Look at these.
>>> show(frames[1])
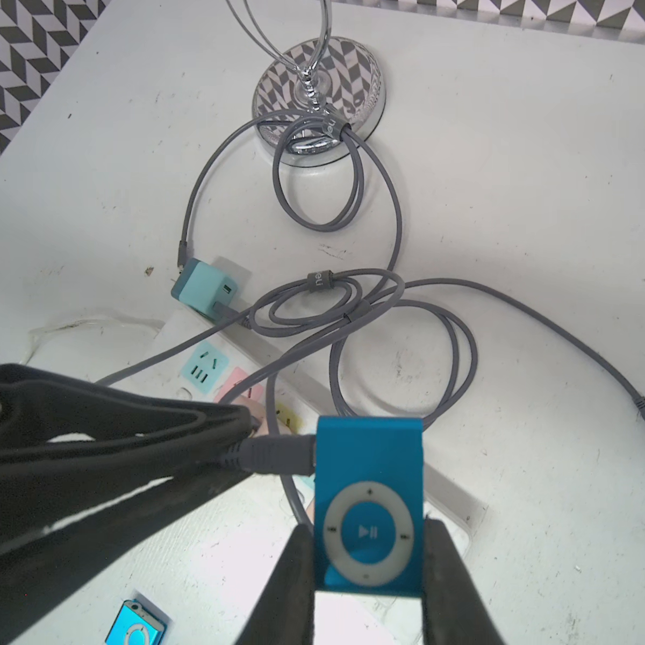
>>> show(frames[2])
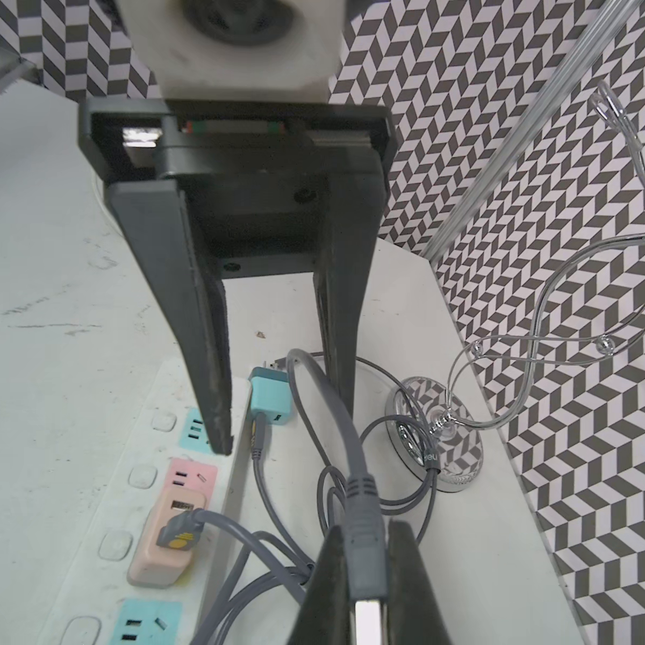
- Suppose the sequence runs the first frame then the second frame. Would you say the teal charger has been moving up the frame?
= no
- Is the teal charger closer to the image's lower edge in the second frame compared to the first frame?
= yes
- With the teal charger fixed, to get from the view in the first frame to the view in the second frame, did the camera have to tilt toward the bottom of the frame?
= no
